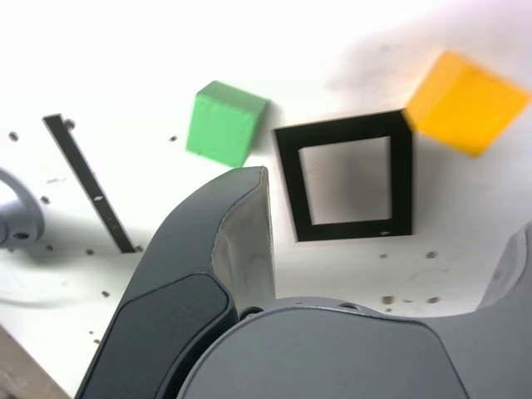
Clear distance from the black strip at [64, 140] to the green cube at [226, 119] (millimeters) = 128
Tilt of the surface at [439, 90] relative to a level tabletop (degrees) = 89
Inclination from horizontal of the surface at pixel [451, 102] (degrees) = 1
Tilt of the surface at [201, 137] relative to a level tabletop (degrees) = 2
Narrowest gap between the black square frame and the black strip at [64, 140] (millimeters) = 172
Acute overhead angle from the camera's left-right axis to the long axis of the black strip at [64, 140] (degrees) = 76
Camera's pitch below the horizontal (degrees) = 56
